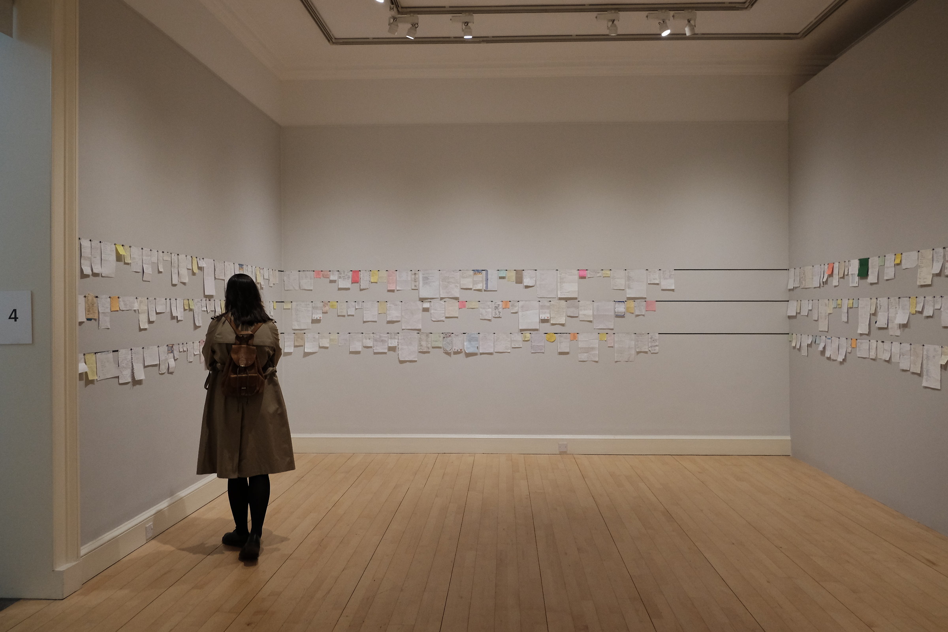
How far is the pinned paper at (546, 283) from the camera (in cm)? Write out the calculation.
Edges: (546, 269), (546, 298)
Physical span ≈ 30.3 cm
Span in the image = 298 - 269 = 29 px
Focal length ≈ 710 px
Distance = focal length · physical span / span in the image = 710 · 30.3 / 29 = 741.8 cm
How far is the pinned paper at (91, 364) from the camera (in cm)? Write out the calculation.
Edges: (89, 352), (92, 380)
Physical span ≈ 16.1 cm
Span in the image = √((92 - 89)² + (380 - 352)²) = 28 px
Distance = focal length · physical span / span in the image = 710 · 16.1 / 28 = 408.3 cm
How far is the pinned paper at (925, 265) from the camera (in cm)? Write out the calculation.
Edges: (926, 249), (924, 284)
Physical span ≈ 25.3 cm
Span in the image = √((926 - 924)² + (284 - 249)²) = 35 px
Distance = focal length · physical span / span in the image = 710 · 25.3 / 35 = 513.2 cm
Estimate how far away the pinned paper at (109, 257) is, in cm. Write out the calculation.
Edges: (108, 242), (108, 277)
Physical span ≈ 21.2 cm
Span in the image = 277 - 242 = 35 px
Distance = focal length · physical span / span in the image = 710 · 21.2 / 35 = 430.1 cm
